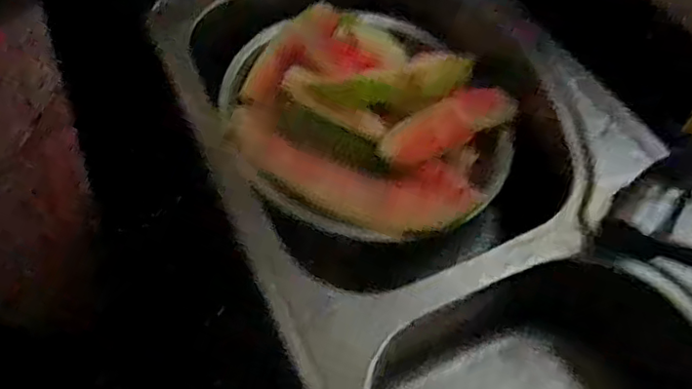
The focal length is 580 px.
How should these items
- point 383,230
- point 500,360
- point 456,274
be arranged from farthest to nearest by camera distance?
point 500,360 → point 383,230 → point 456,274

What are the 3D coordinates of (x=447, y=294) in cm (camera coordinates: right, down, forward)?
(9.0, 9.1, 58.8)

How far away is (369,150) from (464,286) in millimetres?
183

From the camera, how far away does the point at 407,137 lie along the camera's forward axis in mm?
688

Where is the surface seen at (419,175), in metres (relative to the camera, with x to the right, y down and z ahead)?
(0.076, -0.024, 0.673)

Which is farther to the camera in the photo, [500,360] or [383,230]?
[500,360]

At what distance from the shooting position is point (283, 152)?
2.205 ft

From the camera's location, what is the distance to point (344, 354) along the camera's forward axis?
21.93 inches

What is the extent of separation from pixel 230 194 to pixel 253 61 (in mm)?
243

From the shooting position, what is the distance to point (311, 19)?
706 millimetres

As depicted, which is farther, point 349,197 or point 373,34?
point 373,34

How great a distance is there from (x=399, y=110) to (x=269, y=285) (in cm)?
26.6

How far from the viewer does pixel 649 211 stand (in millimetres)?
551

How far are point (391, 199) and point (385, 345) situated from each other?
6.74 inches

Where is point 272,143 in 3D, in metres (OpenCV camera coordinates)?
(-0.087, -0.060, 0.671)

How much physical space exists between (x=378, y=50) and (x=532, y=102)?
199 mm

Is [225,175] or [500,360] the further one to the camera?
[500,360]

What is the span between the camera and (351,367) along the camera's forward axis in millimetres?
551

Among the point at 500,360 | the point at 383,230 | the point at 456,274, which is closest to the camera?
the point at 456,274

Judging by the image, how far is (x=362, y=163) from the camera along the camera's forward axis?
0.679 meters

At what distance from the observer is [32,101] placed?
1.959 ft

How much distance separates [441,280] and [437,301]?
20mm

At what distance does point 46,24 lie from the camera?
0.679 metres
